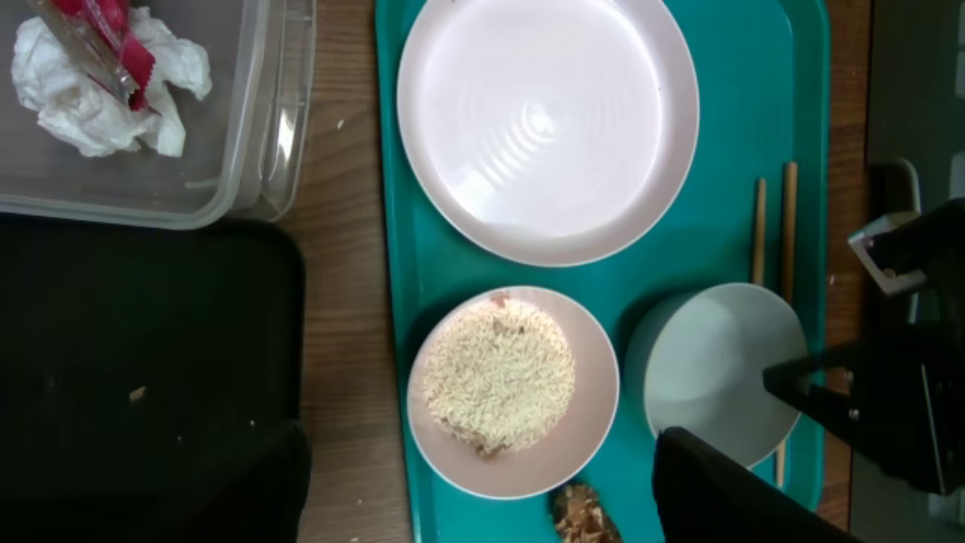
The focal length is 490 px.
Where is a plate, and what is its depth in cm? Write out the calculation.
Pixel: (551, 97)
Opposite edges: (401, 133), (697, 133)
Size in pixels = 697 - 401 = 296 px
Actual size ~ 18.6 cm
Depth = focal length * actual size / size in pixels = 490 * 18.6 / 296 = 30.8 cm
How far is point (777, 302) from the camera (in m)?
0.298
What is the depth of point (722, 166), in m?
0.339
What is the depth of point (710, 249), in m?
0.342
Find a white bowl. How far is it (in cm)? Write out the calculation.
Pixel: (517, 475)
Opposite edges: (407, 392), (618, 392)
Size in pixels = 618 - 407 = 211 px
Actual size ~ 12.0 cm
Depth = focal length * actual size / size in pixels = 490 * 12.0 / 211 = 27.9 cm
